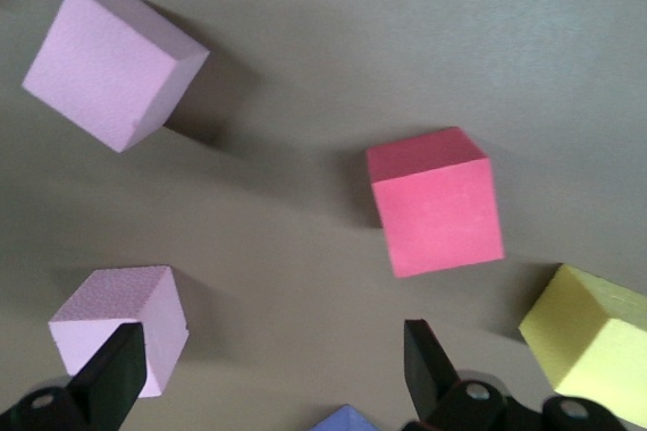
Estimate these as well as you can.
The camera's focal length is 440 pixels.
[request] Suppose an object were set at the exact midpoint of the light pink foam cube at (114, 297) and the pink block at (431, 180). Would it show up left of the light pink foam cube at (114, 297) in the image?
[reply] No.
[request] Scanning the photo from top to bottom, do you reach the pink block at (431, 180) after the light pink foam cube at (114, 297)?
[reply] No.
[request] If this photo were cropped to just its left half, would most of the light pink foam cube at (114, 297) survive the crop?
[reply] Yes.
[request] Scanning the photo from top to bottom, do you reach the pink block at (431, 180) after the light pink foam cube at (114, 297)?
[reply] No.
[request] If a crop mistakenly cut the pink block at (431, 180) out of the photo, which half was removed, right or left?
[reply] Right.
